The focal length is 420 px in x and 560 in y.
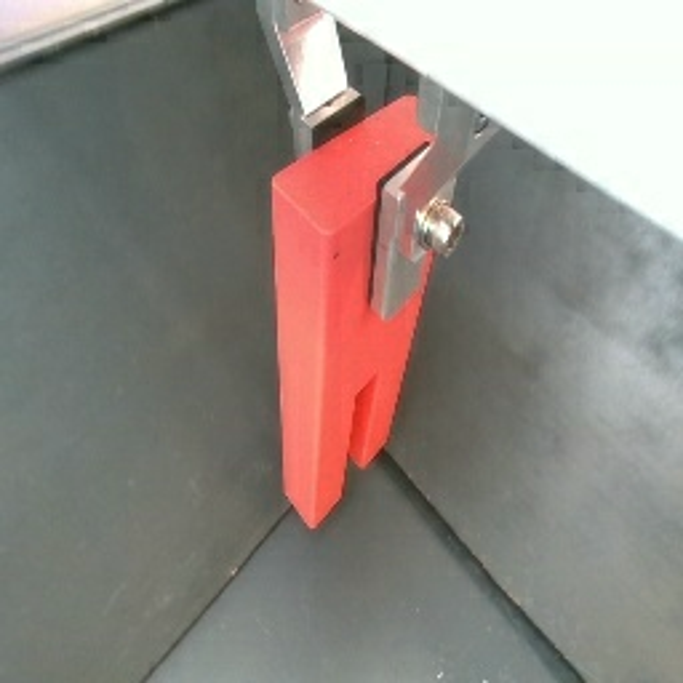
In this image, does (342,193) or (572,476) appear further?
(572,476)

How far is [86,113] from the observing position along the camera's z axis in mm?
186

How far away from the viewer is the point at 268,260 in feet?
0.792

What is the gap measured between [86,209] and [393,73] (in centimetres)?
20.1

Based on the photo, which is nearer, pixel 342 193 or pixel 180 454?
pixel 342 193

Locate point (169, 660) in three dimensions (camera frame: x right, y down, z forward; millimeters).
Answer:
(-88, 127, 222)

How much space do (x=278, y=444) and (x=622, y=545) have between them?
188mm

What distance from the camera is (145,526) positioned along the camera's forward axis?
0.685ft

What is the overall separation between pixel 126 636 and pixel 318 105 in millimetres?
207

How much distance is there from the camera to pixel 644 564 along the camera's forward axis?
0.209 m

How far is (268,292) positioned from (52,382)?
111 mm

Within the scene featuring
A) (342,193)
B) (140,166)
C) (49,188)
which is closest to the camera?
(342,193)

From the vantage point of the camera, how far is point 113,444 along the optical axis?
19.9cm

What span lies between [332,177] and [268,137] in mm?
128

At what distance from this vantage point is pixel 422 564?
0.253 meters

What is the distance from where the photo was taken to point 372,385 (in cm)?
19.8

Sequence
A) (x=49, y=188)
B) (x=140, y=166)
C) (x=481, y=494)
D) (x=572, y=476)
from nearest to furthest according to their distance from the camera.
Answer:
(x=49, y=188) → (x=140, y=166) → (x=572, y=476) → (x=481, y=494)

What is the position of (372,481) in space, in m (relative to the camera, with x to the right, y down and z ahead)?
(0.025, 0.068, 0.275)

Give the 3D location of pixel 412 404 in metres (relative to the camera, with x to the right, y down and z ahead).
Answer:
(0.050, 0.029, 0.267)

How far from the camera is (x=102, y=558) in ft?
0.651

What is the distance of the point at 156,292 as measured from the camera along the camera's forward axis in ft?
0.680

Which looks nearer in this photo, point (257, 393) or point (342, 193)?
point (342, 193)

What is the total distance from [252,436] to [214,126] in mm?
129
